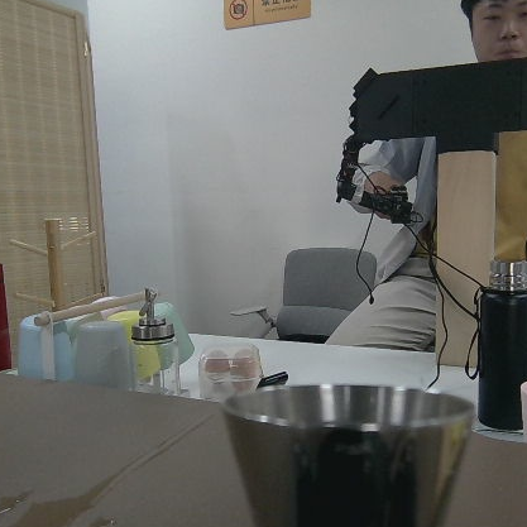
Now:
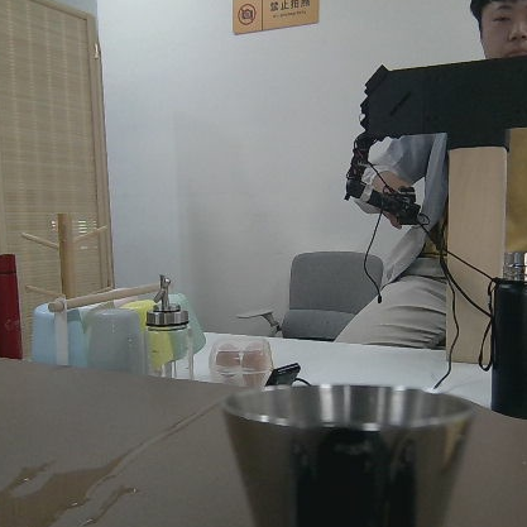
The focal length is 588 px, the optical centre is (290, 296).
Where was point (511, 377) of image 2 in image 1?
[496, 387]
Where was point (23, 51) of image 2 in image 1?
[11, 50]
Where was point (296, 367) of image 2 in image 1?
[284, 375]
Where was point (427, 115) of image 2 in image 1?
[416, 119]
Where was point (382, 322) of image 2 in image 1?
[373, 323]
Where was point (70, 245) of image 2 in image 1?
[58, 253]
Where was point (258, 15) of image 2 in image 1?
[249, 10]
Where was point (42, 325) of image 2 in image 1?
[28, 338]
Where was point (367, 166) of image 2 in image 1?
[357, 167]
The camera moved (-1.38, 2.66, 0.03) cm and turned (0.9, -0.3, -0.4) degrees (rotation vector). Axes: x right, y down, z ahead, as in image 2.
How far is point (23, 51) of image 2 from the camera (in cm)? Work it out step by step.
Same point in image 1: (11, 50)
Lens distortion: small
Without the rotation = (11, 50) rotated by (-0.9, 0.3, 0.4) degrees = (18, 59)
Parallax in y = 59 - 51 = 8 px, too small to triangulate
Depth by eye: about 169.8 cm
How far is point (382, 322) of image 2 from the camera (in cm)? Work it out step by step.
Same point in image 1: (373, 323)
Lens distortion: small
Without the rotation = (373, 323) rotated by (-0.9, 0.3, 0.4) degrees = (376, 333)
Parallax in y = 333 - 322 = 11 px
Pixels from centre = 333 - 296 = 37 px
Depth = (focal length * move down - pixels from centre * move ahead) / parallax = (588 * 2.66 - 37 * 0.03) / 11 = (1564.08 - 1.11) / 11 = 1562.97 / 11 = 142.1 cm
